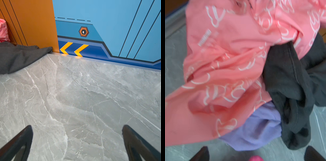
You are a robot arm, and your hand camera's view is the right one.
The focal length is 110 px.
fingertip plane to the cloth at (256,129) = 10 centimeters.
